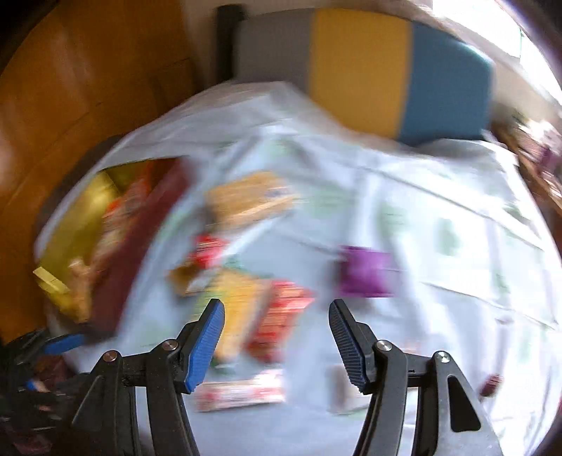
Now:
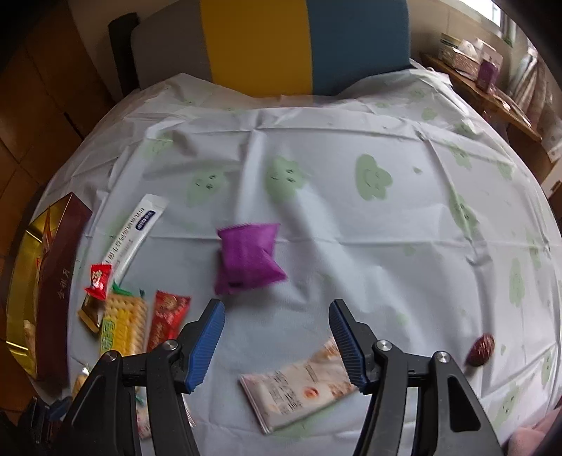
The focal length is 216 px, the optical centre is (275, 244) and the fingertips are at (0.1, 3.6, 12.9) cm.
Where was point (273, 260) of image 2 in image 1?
[385, 281]
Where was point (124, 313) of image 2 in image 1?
[235, 289]
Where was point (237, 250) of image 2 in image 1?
[365, 265]
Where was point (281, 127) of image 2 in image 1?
[388, 175]
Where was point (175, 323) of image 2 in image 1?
[293, 310]
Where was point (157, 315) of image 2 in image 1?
[273, 300]
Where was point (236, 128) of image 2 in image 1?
[350, 162]
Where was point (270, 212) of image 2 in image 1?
[380, 242]
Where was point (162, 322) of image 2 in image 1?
[277, 307]
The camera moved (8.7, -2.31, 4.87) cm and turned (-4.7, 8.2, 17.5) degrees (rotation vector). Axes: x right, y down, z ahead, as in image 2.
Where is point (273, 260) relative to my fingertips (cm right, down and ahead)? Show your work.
Same point in image 1: (385, 281)
Lens distortion: too large to triangulate
Depth ≈ 16.3 cm
Right of the camera = (x − centre x) × depth / focal length = (273 − 275) × 16.3 / 216 = -0.2 cm
Down from the camera = (y − centre y) × depth / focal length = (260 − 244) × 16.3 / 216 = 1.2 cm
Offset = (right, down, depth) − fingertips = (-0.2, 1.2, 16.3) − (0.1, 3.6, 12.9) = (-0.3, -2.4, 3.4) cm
If I closed now, would that point be between the fingertips? no
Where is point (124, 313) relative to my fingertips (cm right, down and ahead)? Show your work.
Same point in image 1: (235, 289)
Lens distortion: too large to triangulate
Depth ≈ 15.4 cm
Right of the camera ≈ -13.7 cm
Down from the camera ≈ 6.3 cm
Offset = (right, down, depth) − fingertips = (-13.7, 6.3, 15.4) − (0.1, 3.6, 12.9) = (-13.8, 2.7, 2.5) cm
If I closed now, would that point be between the fingertips? no
